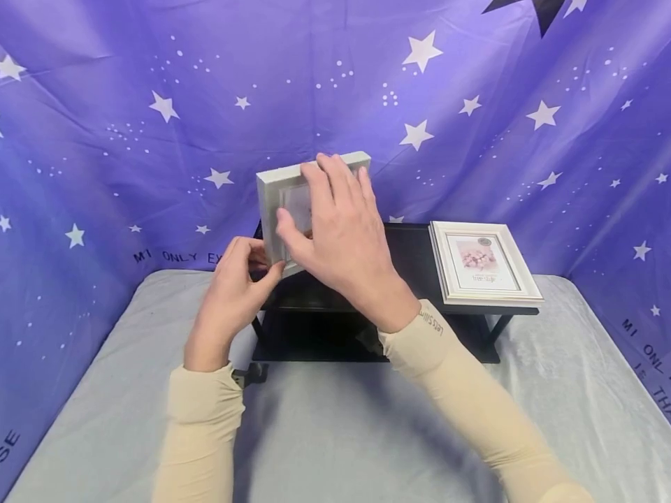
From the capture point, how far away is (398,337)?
0.322 metres

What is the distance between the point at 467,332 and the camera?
0.632 meters

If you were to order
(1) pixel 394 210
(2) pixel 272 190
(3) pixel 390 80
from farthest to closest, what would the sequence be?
(1) pixel 394 210 → (3) pixel 390 80 → (2) pixel 272 190

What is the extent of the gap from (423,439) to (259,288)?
1.223ft

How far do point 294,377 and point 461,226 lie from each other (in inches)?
16.97

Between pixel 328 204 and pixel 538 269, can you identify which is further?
pixel 538 269

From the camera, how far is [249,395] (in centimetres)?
57.6

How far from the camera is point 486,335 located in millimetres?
629

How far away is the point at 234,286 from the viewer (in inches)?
15.95

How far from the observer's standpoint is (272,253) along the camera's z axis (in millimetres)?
443

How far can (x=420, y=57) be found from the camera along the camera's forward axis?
44.5 cm

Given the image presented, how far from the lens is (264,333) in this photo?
0.668 metres

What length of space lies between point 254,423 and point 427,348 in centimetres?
36.8

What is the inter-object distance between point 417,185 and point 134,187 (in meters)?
0.515

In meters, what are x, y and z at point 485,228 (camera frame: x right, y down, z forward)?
(0.284, -0.048, 0.587)

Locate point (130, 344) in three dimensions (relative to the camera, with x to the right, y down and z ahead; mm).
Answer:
(-374, 190, 649)

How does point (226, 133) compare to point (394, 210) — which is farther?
point (394, 210)

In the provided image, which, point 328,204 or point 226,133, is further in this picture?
point 226,133

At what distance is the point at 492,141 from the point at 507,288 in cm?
29.0

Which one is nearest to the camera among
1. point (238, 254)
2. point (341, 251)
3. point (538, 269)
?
point (341, 251)

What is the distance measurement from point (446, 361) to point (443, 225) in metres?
0.332

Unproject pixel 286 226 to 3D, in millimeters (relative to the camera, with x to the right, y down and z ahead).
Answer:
(-50, -29, 347)

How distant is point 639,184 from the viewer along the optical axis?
554mm
